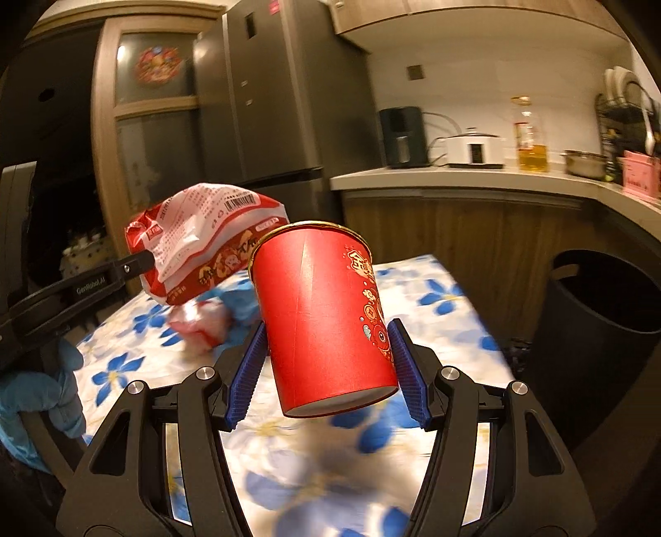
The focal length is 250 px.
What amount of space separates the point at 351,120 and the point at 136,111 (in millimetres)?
1099

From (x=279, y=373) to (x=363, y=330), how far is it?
1.52 inches

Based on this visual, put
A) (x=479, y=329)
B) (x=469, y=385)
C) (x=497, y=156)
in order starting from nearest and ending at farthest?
1. (x=469, y=385)
2. (x=479, y=329)
3. (x=497, y=156)

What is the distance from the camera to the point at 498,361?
0.22m

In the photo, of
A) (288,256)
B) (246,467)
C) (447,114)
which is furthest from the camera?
(447,114)

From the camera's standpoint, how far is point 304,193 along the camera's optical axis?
893mm

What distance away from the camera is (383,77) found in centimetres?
110.9

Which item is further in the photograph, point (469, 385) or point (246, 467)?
point (246, 467)

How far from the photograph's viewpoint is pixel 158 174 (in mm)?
1052

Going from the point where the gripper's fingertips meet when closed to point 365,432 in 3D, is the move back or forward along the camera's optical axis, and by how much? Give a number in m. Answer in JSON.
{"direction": "forward", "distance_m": 0.048}

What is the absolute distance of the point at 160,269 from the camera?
18.3 cm

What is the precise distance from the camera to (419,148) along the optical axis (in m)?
1.00

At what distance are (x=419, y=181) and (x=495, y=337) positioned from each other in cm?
66.7

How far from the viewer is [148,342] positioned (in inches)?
12.51

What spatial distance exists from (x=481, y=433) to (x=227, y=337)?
29.3 centimetres

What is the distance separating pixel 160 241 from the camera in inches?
7.62

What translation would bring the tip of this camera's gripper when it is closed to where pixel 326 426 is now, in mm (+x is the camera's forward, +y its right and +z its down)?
(59, -2, 107)

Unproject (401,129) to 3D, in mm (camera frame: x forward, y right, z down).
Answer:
(998, 340, -611)

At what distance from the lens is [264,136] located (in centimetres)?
88.3

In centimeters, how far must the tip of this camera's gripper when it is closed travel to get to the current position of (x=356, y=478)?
13.0

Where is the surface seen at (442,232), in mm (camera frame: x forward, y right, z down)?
(792, 392, -103)

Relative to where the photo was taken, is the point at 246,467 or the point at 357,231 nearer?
the point at 246,467

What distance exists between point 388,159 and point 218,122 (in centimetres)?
84.4

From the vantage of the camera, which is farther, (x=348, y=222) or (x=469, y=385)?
(x=348, y=222)

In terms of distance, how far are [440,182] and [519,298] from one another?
1.636ft

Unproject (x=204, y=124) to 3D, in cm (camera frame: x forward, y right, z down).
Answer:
(108.0, -65.7, -74.0)

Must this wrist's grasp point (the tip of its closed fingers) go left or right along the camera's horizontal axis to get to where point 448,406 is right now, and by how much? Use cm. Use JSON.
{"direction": "right", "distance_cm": 3.5}
